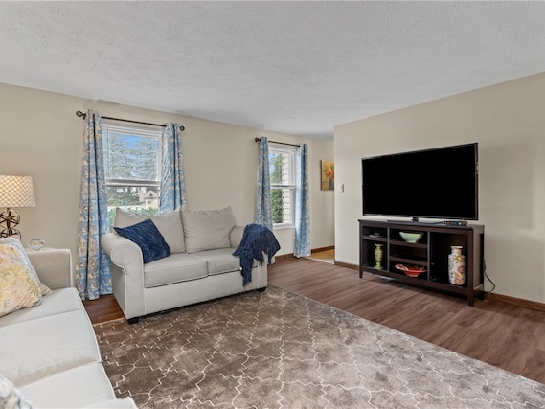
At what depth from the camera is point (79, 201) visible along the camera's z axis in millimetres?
3333

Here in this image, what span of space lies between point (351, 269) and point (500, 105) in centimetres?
272

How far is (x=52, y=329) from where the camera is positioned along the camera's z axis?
4.65ft

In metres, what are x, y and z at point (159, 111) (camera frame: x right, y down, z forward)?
(-1.52, -1.25, 3.94)

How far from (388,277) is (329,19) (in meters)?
3.05

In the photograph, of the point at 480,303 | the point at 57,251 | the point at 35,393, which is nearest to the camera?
the point at 35,393

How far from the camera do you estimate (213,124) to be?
4.43 meters

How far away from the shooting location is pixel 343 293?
3369 millimetres

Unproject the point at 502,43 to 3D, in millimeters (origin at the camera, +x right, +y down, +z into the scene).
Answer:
(1779, -1246, 2281)

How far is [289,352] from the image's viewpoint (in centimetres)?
209

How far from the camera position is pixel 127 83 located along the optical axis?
2993 mm

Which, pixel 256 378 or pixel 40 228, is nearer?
pixel 256 378

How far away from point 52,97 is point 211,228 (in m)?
2.24

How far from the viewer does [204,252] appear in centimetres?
336

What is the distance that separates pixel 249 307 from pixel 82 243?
1.99 metres

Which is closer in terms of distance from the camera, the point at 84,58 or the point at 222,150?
the point at 84,58

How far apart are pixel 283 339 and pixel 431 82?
9.46 ft

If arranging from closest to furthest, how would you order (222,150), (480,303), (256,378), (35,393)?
(35,393) → (256,378) → (480,303) → (222,150)

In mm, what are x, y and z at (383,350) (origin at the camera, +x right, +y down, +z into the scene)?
(800, 1050, 2121)

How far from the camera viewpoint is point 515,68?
8.92 feet

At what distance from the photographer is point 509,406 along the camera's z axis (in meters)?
1.55

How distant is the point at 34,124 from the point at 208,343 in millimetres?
2909

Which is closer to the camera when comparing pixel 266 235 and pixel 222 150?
pixel 266 235
